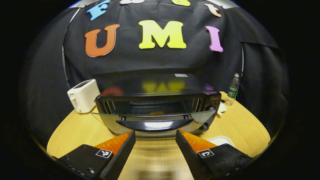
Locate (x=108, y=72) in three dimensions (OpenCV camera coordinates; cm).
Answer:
(-34.4, -13.3, 52.9)

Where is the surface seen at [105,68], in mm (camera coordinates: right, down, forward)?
(-362, -169, 516)

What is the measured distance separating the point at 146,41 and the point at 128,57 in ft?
0.551

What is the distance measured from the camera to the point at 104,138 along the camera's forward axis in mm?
240

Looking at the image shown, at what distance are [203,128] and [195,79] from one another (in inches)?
6.93

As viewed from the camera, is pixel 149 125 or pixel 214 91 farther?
pixel 214 91

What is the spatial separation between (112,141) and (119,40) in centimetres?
62.2

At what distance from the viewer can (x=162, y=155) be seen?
19.5 centimetres

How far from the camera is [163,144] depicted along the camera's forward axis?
23.5cm

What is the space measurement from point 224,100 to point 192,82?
370 mm

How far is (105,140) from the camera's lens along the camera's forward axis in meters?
0.232

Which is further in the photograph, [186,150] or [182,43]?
[182,43]

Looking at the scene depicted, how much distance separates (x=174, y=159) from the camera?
181mm

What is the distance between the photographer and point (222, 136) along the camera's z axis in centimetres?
22.4

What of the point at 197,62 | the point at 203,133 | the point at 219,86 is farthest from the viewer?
the point at 219,86

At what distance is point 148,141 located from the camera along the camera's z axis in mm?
246

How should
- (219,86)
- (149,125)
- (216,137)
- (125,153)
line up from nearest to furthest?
(125,153) < (149,125) < (216,137) < (219,86)

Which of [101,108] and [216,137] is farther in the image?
[216,137]

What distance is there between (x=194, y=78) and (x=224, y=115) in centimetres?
26.3

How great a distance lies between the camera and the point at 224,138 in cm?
21.3

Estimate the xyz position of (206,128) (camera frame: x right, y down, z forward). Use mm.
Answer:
(142, 129, 221)

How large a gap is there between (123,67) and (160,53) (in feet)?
0.844

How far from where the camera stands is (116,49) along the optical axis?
0.489 metres
